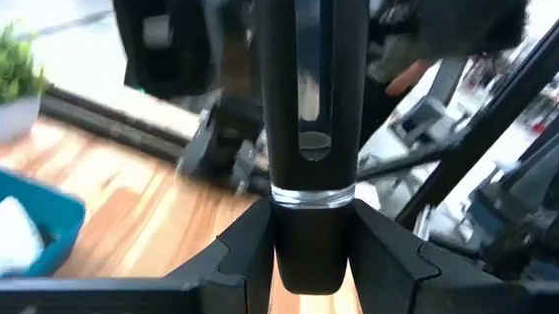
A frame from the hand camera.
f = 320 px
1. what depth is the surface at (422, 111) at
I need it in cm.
237.7
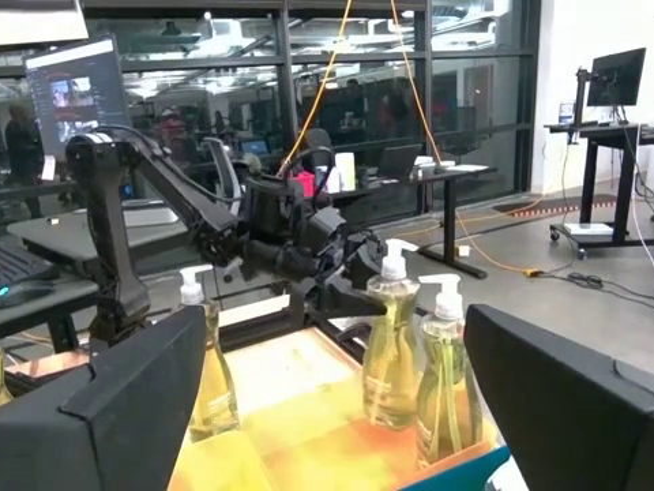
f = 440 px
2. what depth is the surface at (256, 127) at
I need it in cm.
394.9
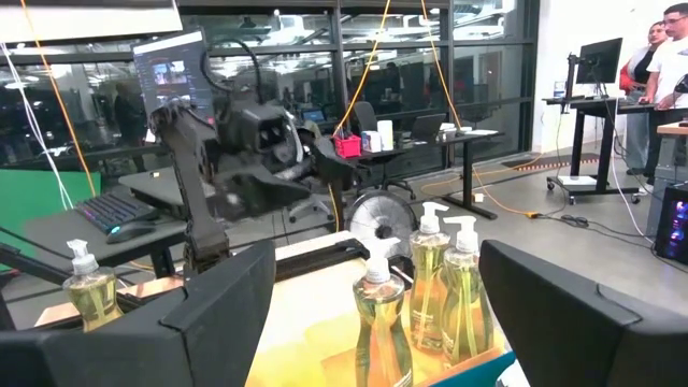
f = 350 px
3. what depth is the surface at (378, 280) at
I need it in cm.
40.6
